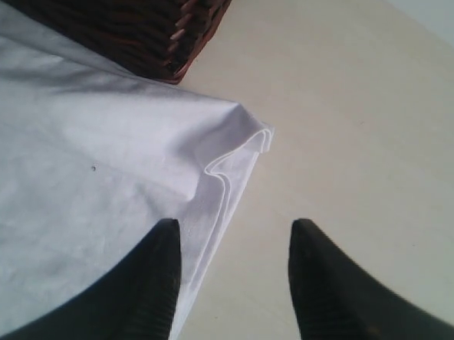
left or right from the jaws to the basket at (x=150, y=21):
left
Wrist image vertical direction from the gripper axis for the basket at (x=150, y=21):
up
the basket at (x=150, y=21) ahead of fingertips along the gripper's axis:
13.8cm
